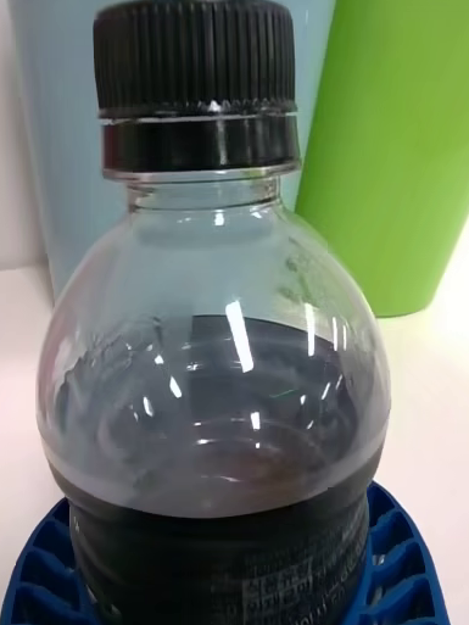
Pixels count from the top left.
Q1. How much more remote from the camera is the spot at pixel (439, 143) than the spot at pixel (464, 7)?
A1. about 3.8 centimeters

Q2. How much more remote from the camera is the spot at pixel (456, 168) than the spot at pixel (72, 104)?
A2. about 8.9 centimeters

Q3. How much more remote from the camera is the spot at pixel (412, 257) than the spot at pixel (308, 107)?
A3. about 7.8 centimeters

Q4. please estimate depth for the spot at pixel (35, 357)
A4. about 28.2 centimeters

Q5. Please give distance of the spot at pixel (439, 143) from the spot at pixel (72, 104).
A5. about 20.2 centimeters

